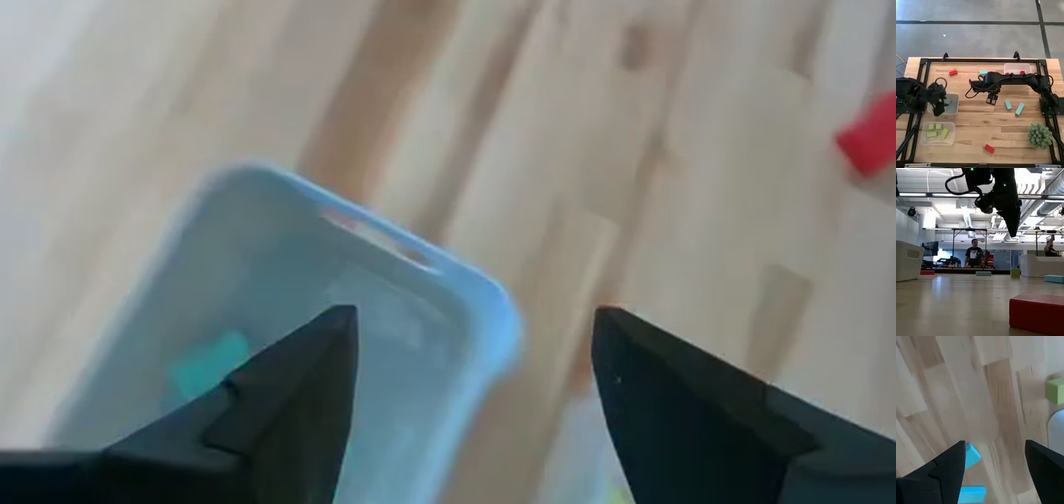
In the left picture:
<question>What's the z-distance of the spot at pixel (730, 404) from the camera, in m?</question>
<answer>0.071</answer>
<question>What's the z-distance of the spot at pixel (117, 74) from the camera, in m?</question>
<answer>0.296</answer>
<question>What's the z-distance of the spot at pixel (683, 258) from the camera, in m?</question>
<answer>0.339</answer>
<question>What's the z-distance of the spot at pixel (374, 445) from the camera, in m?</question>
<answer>0.291</answer>
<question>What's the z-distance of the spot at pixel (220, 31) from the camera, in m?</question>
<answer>0.310</answer>
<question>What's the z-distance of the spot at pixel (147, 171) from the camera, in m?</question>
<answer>0.292</answer>
